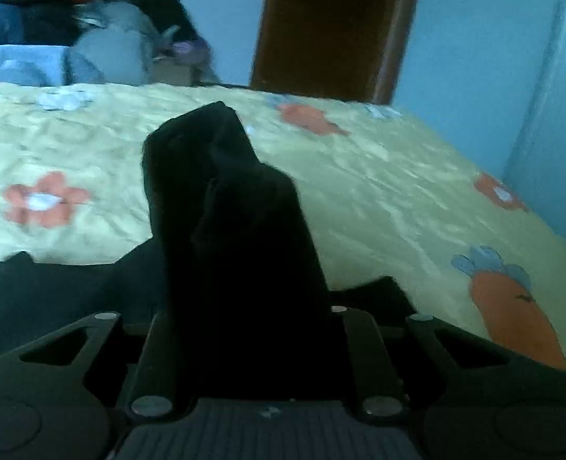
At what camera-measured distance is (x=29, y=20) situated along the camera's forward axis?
122.5 centimetres

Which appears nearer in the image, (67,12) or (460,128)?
(460,128)

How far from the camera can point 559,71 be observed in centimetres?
66.8

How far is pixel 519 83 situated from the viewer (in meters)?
0.81

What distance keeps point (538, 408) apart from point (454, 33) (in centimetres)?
130.0

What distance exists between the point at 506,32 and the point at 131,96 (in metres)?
0.94

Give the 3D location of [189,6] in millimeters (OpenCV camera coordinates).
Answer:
(-551, -1325, 2001)

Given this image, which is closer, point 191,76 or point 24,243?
point 24,243

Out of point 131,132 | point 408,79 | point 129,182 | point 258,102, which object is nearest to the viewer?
point 129,182

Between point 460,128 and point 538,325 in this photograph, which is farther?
point 460,128

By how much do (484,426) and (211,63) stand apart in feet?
8.00

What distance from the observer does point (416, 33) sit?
1.26m

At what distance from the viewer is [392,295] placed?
11.52 inches

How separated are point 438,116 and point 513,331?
1.04 m

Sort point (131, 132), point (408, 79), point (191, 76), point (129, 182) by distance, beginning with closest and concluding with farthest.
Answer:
1. point (129, 182)
2. point (131, 132)
3. point (408, 79)
4. point (191, 76)

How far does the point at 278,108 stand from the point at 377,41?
2.09 meters

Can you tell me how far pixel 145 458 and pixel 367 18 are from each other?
8.661 feet

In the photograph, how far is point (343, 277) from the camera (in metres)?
0.32

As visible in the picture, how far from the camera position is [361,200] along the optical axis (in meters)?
0.43

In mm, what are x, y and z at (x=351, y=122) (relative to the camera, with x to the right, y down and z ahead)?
(114, -175, 621)

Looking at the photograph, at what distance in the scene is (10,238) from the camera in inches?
10.72

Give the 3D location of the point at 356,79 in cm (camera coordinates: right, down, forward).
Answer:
(49.5, -100.0, 244.0)

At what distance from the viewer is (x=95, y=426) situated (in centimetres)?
5.3
